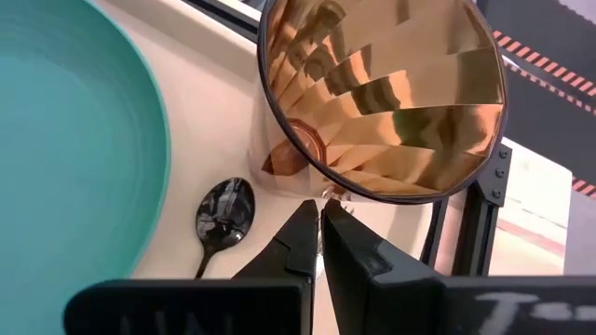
What is the distance between the camera and the plate @ (75,140)? Answer in mm.
About 220 millimetres

Guess how far point (531,271) is from the lens. Answer in mm.
About 291 millimetres

Find the depth of point (53,156). Answer in mm.
About 215 millimetres

Camera distance of point (171,92)? Answer in mm.
About 241 millimetres

What distance separates point (341,212) from the camera? Answer in mm.
About 92 millimetres

From the camera, how far is point (178,34)? Answer in mm.
About 248 millimetres

